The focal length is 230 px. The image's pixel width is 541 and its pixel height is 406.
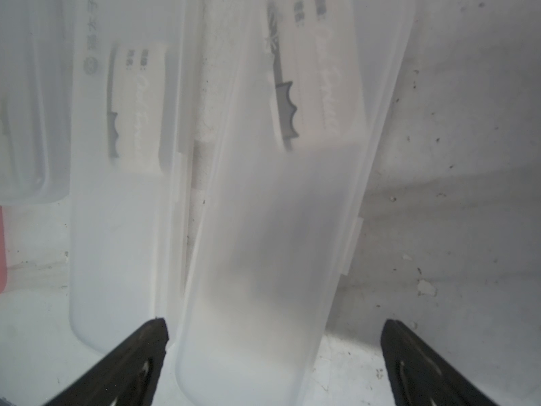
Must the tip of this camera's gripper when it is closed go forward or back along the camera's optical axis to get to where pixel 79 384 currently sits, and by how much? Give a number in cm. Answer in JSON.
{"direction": "back", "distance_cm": 3.2}

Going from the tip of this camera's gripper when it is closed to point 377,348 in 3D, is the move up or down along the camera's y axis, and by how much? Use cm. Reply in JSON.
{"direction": "down", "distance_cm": 1.8}

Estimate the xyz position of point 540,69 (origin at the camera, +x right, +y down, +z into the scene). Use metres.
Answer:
(0.111, -0.051, 0.091)

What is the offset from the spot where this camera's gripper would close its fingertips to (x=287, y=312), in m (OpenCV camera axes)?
(0.006, 0.006, 0.030)

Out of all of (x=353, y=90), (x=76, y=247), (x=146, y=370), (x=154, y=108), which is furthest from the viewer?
(x=76, y=247)

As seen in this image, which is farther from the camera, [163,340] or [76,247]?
[76,247]

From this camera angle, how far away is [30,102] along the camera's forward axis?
6.52 inches

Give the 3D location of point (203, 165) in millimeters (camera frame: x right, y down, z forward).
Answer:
(-39, -20, 134)

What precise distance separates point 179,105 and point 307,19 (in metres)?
0.08

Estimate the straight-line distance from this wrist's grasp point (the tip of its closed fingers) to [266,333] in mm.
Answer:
39

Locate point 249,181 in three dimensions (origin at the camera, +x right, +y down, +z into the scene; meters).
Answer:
(-0.012, -0.011, 0.126)

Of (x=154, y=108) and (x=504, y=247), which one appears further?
(x=154, y=108)

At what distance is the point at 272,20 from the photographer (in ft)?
0.38

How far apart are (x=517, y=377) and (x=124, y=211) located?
0.729ft

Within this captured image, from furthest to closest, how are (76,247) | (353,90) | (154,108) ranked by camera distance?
(76,247) > (154,108) > (353,90)

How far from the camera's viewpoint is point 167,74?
13.6 cm

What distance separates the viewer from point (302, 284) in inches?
4.82

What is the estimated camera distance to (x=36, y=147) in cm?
16.5

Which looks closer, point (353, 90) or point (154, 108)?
point (353, 90)

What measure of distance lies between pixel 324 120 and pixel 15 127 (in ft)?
0.70

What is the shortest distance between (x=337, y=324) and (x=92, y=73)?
0.21 metres

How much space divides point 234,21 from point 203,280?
0.14 m

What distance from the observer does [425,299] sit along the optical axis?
0.11 meters

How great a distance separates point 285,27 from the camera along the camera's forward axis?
0.375ft

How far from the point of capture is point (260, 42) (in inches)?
4.67

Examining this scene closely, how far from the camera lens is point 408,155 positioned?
0.10m

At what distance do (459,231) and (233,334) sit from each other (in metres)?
0.13
